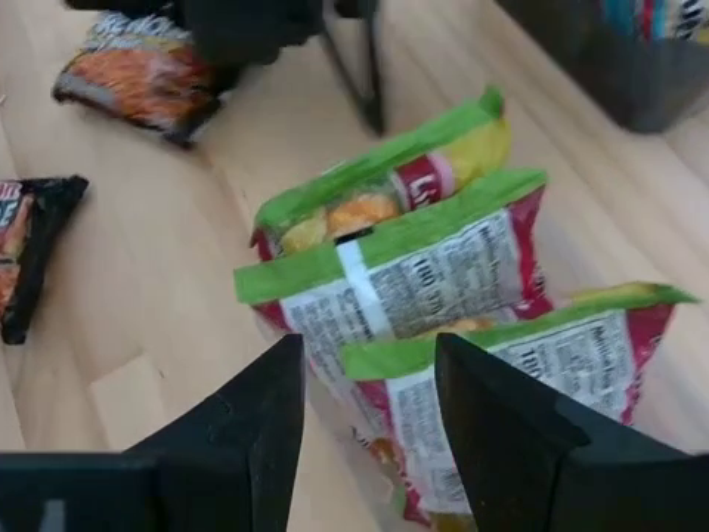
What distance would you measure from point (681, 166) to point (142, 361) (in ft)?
1.161

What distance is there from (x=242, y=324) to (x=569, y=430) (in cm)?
25.2

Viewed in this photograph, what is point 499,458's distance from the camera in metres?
0.076

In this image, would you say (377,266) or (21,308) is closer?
(377,266)

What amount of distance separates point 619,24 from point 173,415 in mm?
341

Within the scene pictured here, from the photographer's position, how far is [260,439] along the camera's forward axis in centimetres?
6.1

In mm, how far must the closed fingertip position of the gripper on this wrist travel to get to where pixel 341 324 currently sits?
69

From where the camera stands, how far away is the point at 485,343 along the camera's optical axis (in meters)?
0.172

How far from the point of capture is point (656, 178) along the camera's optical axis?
29.9cm

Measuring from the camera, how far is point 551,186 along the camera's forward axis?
0.304 m

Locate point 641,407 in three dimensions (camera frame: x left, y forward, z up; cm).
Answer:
(-15.2, 25.9, -7.5)

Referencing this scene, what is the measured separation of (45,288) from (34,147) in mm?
122

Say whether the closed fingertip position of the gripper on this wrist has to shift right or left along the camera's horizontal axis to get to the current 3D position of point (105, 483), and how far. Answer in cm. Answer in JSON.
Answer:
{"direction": "left", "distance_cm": 2.3}

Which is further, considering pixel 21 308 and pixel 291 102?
pixel 291 102

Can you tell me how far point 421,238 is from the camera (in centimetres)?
17.7

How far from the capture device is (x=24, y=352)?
0.306 metres

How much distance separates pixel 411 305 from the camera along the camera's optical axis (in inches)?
7.04

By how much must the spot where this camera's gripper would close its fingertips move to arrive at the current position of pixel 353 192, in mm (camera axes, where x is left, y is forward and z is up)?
(5, 67, 46)

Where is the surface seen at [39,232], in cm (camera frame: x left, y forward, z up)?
(21.4, 31.3, 2.3)

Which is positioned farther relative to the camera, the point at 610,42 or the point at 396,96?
the point at 396,96

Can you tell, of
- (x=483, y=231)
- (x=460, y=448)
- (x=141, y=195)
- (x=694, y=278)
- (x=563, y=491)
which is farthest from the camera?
(x=141, y=195)

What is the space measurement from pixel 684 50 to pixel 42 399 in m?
0.414

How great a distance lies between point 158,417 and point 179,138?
0.628 ft

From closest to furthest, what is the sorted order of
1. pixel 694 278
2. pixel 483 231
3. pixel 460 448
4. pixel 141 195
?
1. pixel 460 448
2. pixel 483 231
3. pixel 694 278
4. pixel 141 195

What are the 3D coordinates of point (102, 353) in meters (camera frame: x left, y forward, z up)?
(0.163, 0.300, -0.057)

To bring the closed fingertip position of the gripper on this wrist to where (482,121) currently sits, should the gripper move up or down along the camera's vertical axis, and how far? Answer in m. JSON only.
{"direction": "up", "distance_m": 0.073}

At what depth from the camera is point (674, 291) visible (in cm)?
16.4
